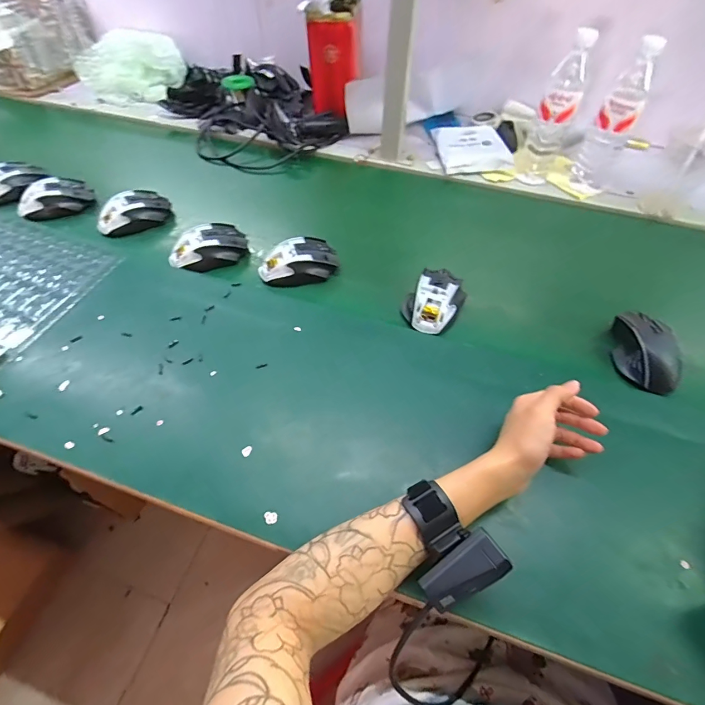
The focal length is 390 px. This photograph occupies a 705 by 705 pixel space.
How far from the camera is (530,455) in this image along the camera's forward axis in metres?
0.340

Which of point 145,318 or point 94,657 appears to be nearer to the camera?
point 145,318

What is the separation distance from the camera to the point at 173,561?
3.315ft

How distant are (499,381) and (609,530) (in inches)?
7.33

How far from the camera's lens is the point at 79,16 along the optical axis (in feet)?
3.311

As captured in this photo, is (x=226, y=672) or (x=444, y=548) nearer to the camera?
(x=226, y=672)

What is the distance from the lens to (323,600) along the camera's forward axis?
296mm

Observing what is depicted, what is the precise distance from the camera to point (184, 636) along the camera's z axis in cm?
94.3

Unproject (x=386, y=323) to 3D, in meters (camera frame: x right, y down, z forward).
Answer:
(0.047, -0.039, 0.534)

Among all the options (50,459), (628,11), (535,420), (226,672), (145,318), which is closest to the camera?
(226,672)

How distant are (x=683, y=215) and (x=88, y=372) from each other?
937mm

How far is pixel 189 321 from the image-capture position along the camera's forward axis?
0.529 meters

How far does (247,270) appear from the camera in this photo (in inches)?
23.63

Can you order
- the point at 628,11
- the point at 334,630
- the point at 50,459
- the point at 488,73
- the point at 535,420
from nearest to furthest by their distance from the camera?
the point at 334,630, the point at 535,420, the point at 50,459, the point at 628,11, the point at 488,73

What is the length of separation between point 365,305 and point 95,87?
96.9 centimetres

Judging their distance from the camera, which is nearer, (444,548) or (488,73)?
(444,548)

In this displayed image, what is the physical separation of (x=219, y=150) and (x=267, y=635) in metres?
0.832

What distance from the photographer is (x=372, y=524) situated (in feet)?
1.069

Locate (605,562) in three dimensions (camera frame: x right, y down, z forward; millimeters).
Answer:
(237, 197, 368)

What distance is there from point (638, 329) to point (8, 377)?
30.68 inches

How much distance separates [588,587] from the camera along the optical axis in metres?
0.356

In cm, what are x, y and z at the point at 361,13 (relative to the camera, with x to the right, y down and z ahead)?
(1.9, -68.9, 79.8)

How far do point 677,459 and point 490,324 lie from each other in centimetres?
25.8
